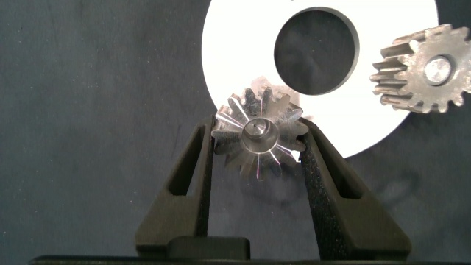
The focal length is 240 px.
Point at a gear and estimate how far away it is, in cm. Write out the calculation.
Pixel: (422, 77)
Edges: (420, 32), (420, 112)
Size in the image = 112 - 32 = 80 px
Real size ≈ 4.1 cm
Distance from the camera = focal length × real size / size in the image = 240 × 4.1 / 80 = 12.3 cm
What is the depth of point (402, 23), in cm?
13.8
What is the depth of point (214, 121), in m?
0.112
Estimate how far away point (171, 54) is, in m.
0.157
